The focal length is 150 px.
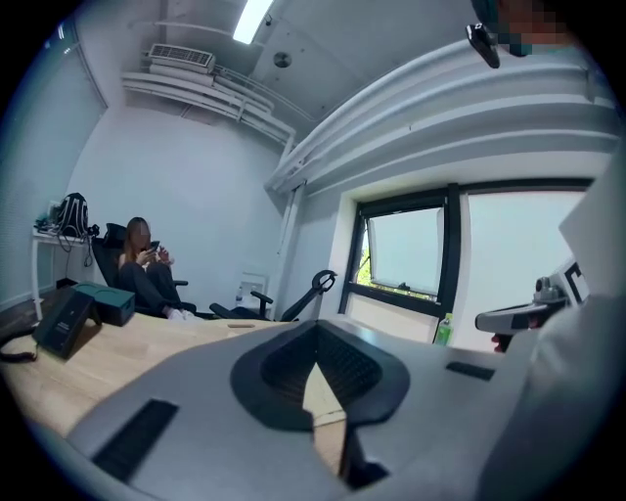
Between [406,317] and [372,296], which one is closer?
[406,317]

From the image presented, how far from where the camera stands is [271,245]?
2.079 m

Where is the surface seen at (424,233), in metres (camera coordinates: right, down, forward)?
(0.972, -0.135, 1.118)

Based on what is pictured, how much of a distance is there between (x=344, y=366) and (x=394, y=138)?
4.221ft

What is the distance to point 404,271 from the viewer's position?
4.229 ft

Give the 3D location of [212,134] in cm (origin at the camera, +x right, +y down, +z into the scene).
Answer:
(-138.6, -157.3, 148.3)

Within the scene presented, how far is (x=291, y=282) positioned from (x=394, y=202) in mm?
1454

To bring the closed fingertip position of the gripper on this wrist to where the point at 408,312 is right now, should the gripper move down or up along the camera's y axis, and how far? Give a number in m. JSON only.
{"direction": "down", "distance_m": 0.435}

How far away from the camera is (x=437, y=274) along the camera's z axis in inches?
40.62

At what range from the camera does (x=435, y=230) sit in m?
1.029

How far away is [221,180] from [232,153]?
445 mm

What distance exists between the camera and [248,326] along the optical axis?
0.552 metres

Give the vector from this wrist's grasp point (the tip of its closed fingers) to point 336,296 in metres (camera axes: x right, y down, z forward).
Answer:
(0.221, 0.411, 1.282)

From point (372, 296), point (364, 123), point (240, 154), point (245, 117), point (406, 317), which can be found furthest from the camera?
point (240, 154)

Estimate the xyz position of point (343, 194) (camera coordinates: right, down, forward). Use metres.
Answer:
(0.301, -0.543, 1.401)

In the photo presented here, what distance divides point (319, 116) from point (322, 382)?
2666mm

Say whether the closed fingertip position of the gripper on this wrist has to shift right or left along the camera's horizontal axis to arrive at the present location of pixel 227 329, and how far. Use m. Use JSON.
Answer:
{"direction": "left", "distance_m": 0.340}

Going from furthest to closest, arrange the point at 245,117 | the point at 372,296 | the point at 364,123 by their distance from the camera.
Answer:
the point at 245,117 > the point at 372,296 > the point at 364,123

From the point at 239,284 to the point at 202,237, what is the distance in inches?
29.58

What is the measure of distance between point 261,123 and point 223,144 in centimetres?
59.4

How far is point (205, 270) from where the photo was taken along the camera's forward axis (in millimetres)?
1554

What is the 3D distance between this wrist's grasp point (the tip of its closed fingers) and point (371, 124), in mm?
1156

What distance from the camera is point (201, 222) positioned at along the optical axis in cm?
152.1

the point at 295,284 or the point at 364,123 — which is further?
the point at 295,284

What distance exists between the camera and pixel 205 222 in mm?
1550

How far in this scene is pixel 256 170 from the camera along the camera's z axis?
190.4 centimetres
